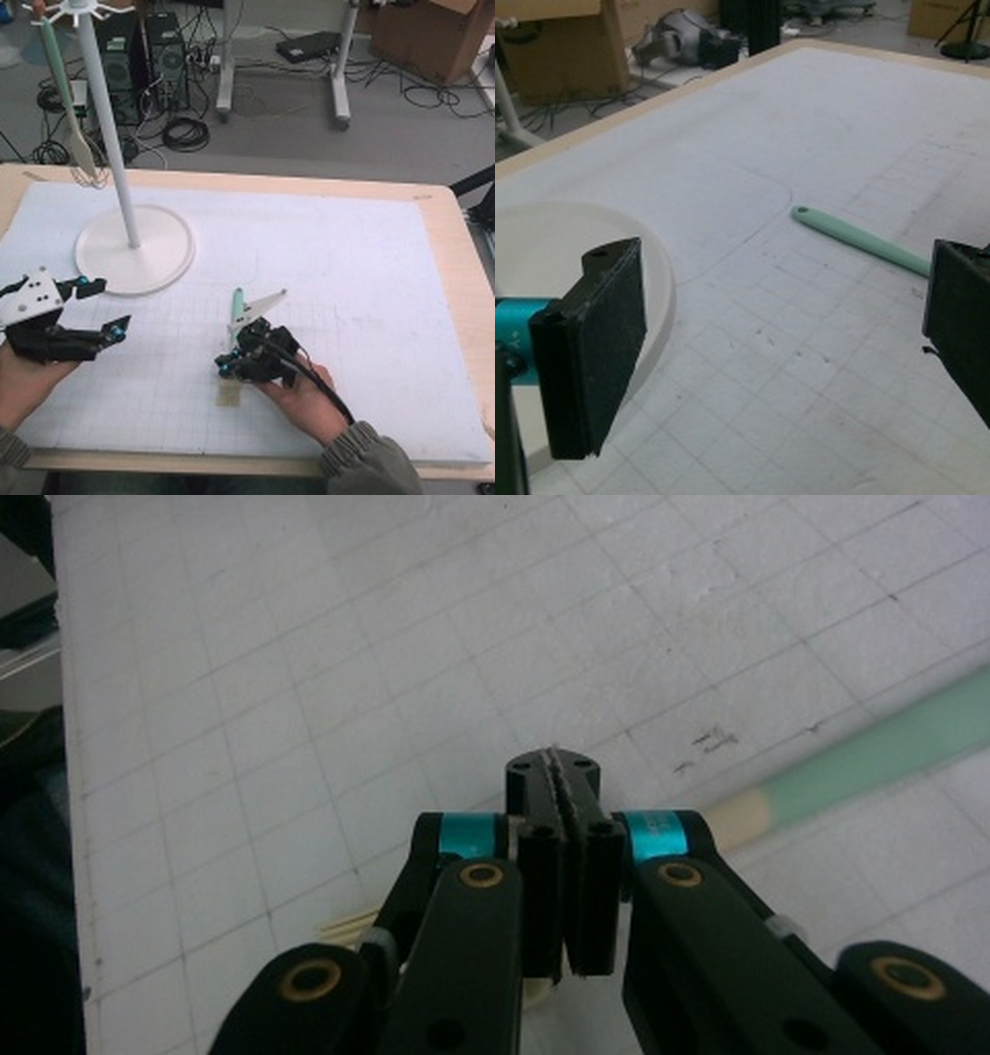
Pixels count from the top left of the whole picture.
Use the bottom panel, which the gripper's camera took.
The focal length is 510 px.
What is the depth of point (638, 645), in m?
0.128
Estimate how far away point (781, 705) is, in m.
0.114
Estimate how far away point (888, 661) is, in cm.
11.3
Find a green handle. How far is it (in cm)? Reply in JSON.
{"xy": [900, 743], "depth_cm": 10.1}
